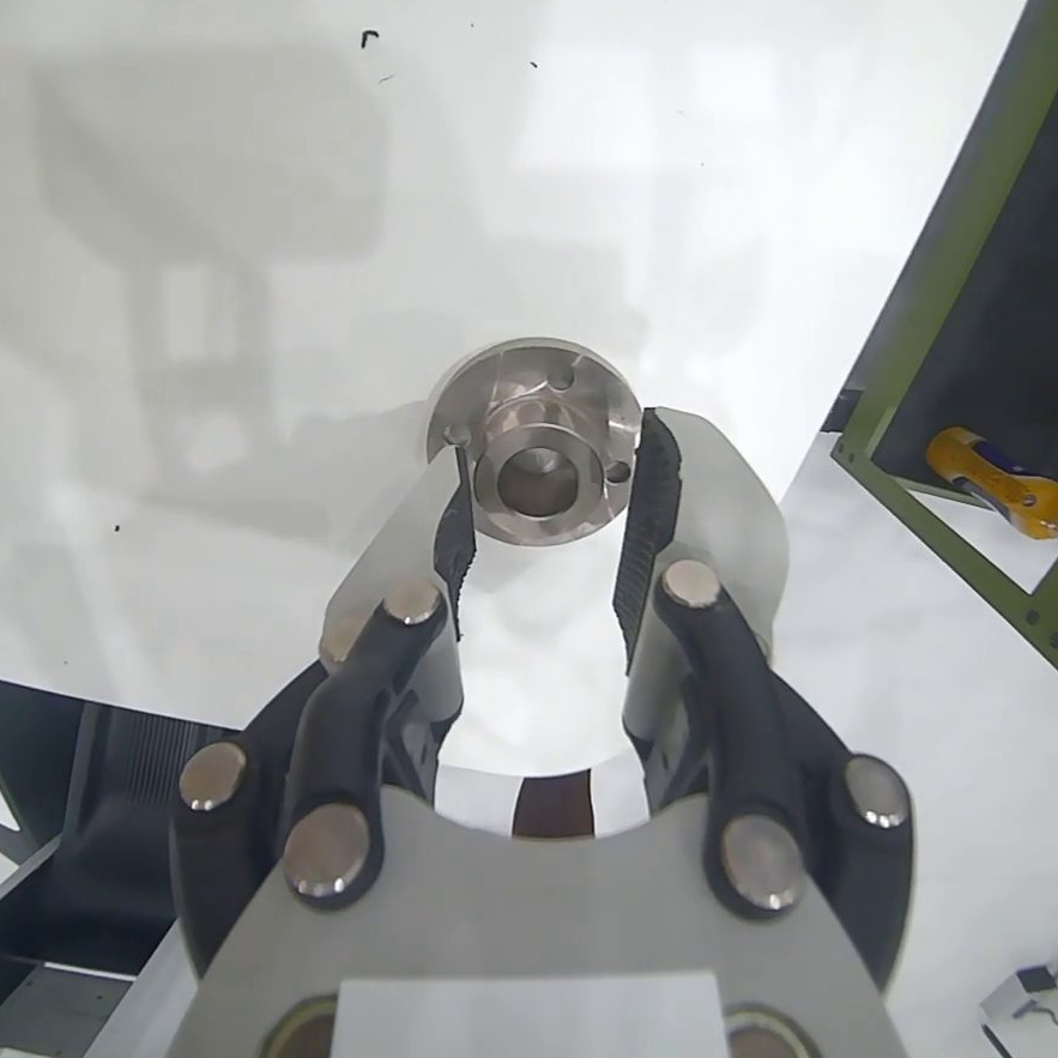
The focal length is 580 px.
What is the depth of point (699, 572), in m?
0.09
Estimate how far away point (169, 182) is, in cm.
12.2
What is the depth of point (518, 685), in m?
0.19
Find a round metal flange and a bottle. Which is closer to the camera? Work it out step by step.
Round metal flange: at (545, 418), depth ≈ 13.1 cm
Bottle: at (1040, 507), depth ≈ 58.2 cm
Compare the depths: 13.1 < 58.2
Closer to the camera: round metal flange
